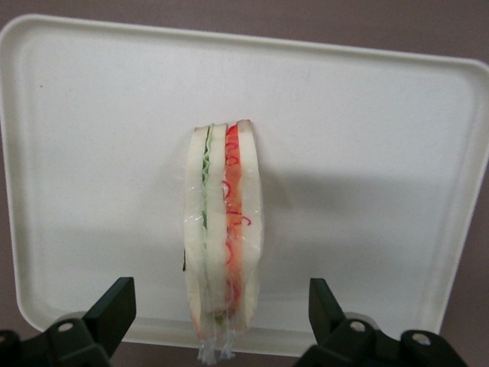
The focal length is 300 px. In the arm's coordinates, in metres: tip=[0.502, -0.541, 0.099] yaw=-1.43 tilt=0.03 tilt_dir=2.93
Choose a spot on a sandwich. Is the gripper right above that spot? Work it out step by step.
Sandwich: at (223, 238)
Going straight down, the gripper lands at: (225, 276)
Error right in the picture: about -0.001 m
Error up in the picture: about 0.019 m
Picture right, in the arm's axes = (cos(yaw), sin(yaw)) = (cos(-1.43), sin(-1.43)) = (0.140, -0.990)
Picture up, in the arm's axes = (-sin(yaw), cos(yaw)) = (0.990, 0.140)
Move = error right * picture right + error up * picture up = -0.001 * (0.140, -0.990) + 0.019 * (0.990, 0.140) = (0.019, 0.004) m
Goal = tip + move = (0.502, -0.541) + (0.019, 0.004) = (0.521, -0.537) m
Length of the move = sqrt(0.019^2 + 0.004^2) = 0.019 m
Lined up (within 0.02 m)? 0.019 < 0.02, so yes
